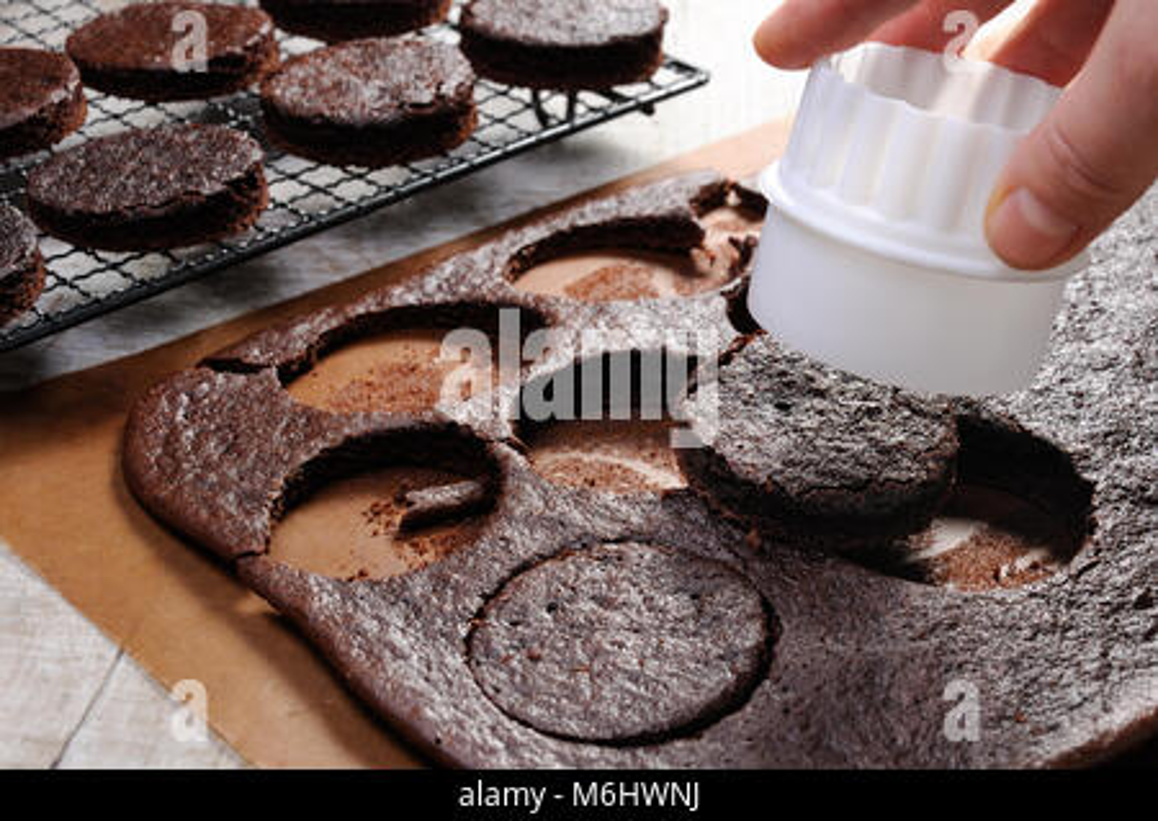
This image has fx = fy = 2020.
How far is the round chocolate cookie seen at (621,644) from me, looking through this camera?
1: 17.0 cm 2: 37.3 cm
2
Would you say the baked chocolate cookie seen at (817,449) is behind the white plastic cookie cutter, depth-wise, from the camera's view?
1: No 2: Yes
2
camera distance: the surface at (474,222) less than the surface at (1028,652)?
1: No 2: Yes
1
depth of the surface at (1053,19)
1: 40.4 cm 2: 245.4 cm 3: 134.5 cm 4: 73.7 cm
1
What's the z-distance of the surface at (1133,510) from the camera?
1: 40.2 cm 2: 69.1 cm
1
